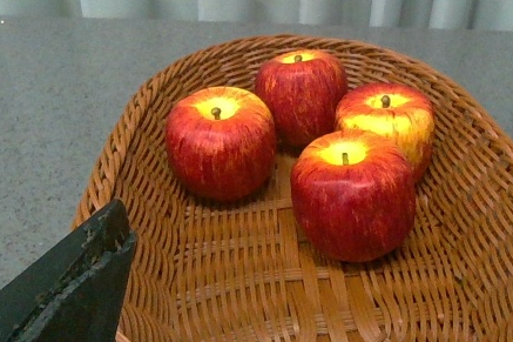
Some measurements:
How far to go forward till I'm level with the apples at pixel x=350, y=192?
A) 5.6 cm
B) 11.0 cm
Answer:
B
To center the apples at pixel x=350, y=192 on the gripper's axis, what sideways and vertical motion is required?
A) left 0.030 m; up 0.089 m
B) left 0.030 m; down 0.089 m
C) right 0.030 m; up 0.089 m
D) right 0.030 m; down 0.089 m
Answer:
D
